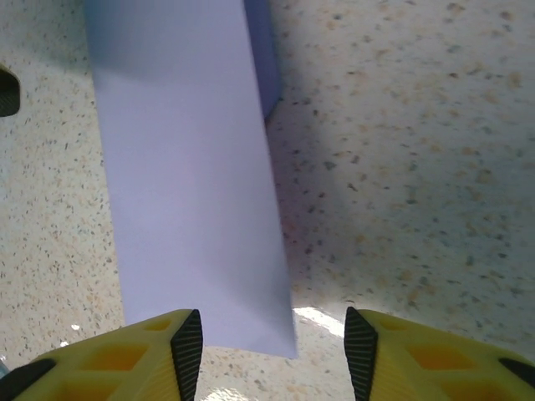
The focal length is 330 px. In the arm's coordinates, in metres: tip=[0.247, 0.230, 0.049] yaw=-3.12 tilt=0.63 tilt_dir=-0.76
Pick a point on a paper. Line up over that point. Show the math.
Paper: pixel (185, 185)
Where the gripper would land: (321, 287)
Offset right in the image ≈ -0.053 m
Offset up in the image ≈ 0.042 m
Image right, in the arm's axes = (cos(yaw), sin(yaw)) = (cos(-3.12), sin(-3.12)) = (-1.000, -0.022)
Image up, in the arm's axes = (-sin(yaw), cos(yaw)) = (0.022, -1.000)
Move = offset right * image right + offset up * image up = -0.053 * (-1.000, -0.022) + 0.042 * (0.022, -1.000) = (0.054, -0.041) m
Target = tip + move = (0.247, 0.230) + (0.054, -0.041) = (0.301, 0.189) m
Length of the move = sqrt(0.054^2 + (-0.041)^2) = 0.068 m
Lined up before moving (within 0.02 m)? 0.068 >= 0.02, so no
